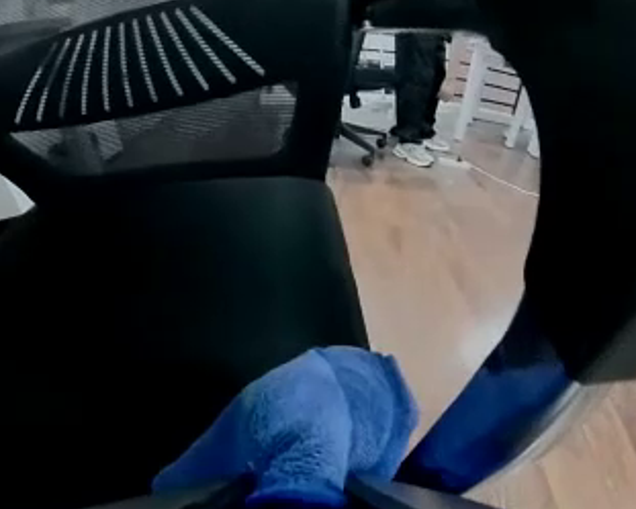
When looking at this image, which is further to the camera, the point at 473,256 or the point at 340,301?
the point at 473,256

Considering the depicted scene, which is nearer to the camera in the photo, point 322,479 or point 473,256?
point 322,479

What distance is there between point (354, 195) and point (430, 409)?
1036mm

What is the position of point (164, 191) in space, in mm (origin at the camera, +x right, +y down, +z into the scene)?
(-200, -90, 389)

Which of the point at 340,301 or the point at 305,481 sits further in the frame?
the point at 340,301

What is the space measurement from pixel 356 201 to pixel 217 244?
1.155 metres

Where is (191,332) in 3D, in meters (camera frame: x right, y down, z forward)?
(-0.095, 0.055, 0.213)

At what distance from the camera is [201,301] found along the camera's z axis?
0.237m

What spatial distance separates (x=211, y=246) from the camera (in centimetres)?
29.5

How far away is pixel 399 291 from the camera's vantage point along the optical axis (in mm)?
946

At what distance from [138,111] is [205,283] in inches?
9.40

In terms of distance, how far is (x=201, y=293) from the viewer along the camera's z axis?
245mm

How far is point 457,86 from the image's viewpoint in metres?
2.757

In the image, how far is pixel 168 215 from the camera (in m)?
0.342

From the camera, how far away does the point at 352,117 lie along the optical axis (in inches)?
95.05

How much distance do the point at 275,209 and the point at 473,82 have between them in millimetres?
2758

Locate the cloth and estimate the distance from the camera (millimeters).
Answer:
(299, 420), 90 millimeters

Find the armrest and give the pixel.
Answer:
[618, 137]

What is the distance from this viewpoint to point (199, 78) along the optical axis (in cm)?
31.3
